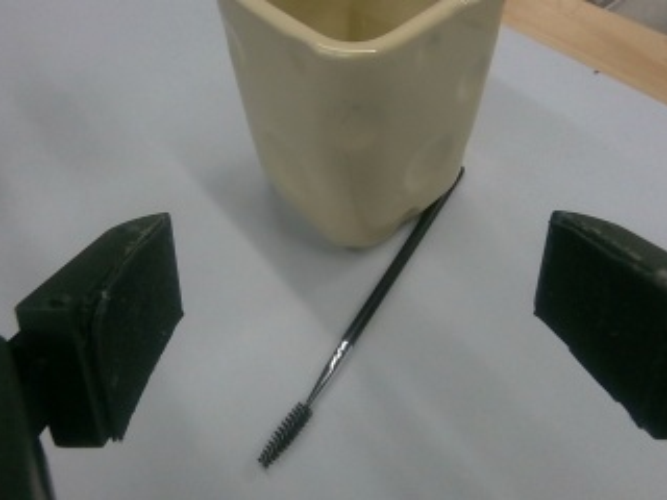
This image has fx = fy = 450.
Question: Find the cream square cup. Give the pixel, then the depth in millimeters.
Answer: <359, 115>, 142 millimetres

Question: I'd like the distance from the camera to the thin black brush. (in millimeters)
Answer: approximately 198 millimetres

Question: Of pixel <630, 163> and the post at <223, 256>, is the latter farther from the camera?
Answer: No post in view, so I can't say.

